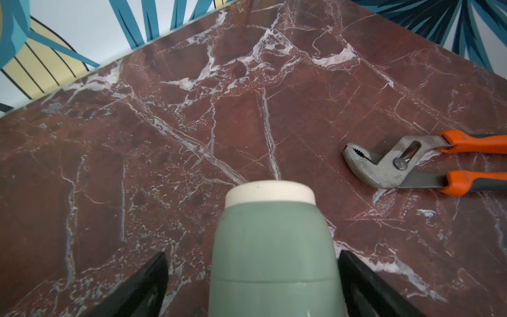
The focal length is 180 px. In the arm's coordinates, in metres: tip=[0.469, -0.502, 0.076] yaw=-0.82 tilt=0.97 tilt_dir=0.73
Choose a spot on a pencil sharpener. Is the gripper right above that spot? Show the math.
Pencil sharpener: at (274, 247)
Going straight down, the gripper lands at: (253, 257)
Gap right in the image ≈ 0.008 m
Gap up in the image ≈ 0.002 m
Image right, in the arm's axes = (cos(yaw), sin(yaw)) = (cos(-0.82), sin(-0.82)) = (0.682, -0.731)
Image up, in the arm's axes = (-sin(yaw), cos(yaw)) = (0.731, 0.682)
Move = gap right * image right + gap up * image up = 0.008 * (0.682, -0.731) + 0.002 * (0.731, 0.682) = (0.007, -0.004) m
Goal = tip + move = (0.469, -0.502) + (0.007, -0.004) = (0.476, -0.506) m
Distance to move = sqrt(0.007^2 + (-0.004)^2) = 0.008 m
Lined up (within 0.02 m)? 0.008 < 0.02, so yes
